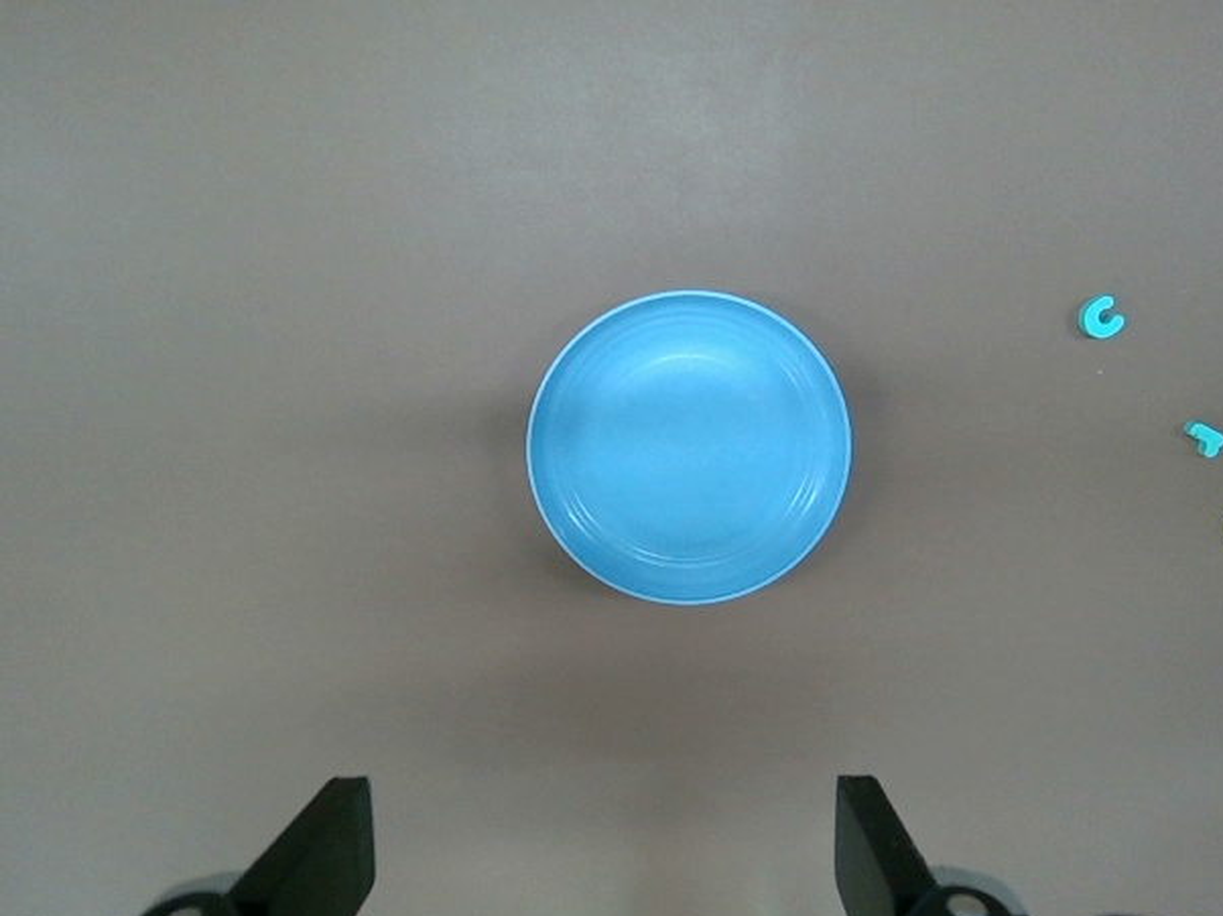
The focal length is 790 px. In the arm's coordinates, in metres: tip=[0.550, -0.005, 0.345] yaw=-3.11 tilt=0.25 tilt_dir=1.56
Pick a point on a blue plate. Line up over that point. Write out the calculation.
Blue plate: at (687, 425)
Going straight down, the gripper lands at: (643, 412)
Gap right in the image: about 0.028 m
Gap up in the image: about -0.009 m
Image right, in the arm's axes = (cos(yaw), sin(yaw)) = (cos(-3.11), sin(-3.11)) = (-1.000, -0.032)
Image up, in the arm's axes = (-sin(yaw), cos(yaw)) = (0.032, -1.000)
Move = gap right * image right + gap up * image up = 0.028 * (-1.000, -0.032) + (-0.009) * (0.032, -1.000) = (-0.028, 0.008) m
Target = tip + move = (0.550, -0.005) + (-0.028, 0.008) = (0.522, 0.003) m
Length of the move = sqrt((-0.028)^2 + 0.008^2) = 0.029 m
Already lined up (within 0.02 m)? 0.029 >= 0.02, so no
